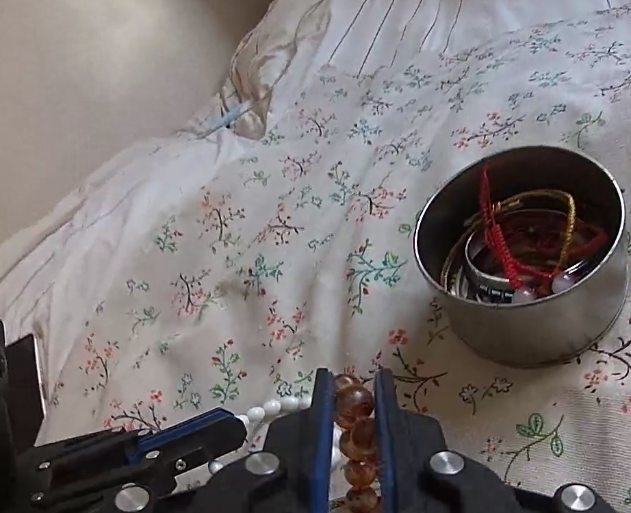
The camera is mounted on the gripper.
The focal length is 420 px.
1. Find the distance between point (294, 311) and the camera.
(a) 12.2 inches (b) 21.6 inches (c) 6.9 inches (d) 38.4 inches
(a)
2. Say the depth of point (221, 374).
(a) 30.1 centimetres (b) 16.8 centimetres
(a)
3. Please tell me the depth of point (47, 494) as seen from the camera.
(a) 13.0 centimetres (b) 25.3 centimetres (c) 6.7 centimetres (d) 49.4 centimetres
(a)
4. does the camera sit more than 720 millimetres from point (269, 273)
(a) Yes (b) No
(b)
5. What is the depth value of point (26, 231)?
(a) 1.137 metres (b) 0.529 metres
(b)
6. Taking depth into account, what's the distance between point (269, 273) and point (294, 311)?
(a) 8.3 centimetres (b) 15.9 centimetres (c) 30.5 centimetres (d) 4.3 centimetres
(d)
